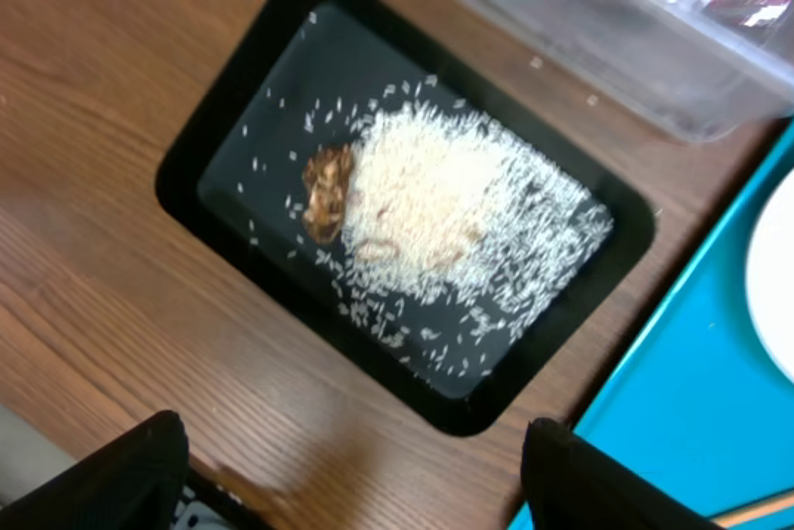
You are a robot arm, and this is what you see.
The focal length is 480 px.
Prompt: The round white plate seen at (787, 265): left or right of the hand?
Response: Right for the round white plate seen at (787, 265).

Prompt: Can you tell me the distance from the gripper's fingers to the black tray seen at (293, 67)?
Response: About 11.5 inches straight-line.

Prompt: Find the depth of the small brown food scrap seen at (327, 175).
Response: Approximately 12.0 inches.

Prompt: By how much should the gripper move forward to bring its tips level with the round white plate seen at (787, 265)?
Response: Roughly 7.5 inches.

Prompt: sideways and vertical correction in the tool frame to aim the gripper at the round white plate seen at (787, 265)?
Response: It's 10.3 inches to the right and 2.1 inches down in the gripper's frame.

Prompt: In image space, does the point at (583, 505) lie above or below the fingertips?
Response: In the picture, the point at (583, 505) is below the fingertips.

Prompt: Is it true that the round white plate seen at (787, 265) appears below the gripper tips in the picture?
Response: No.

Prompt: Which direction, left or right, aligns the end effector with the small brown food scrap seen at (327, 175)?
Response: Left.

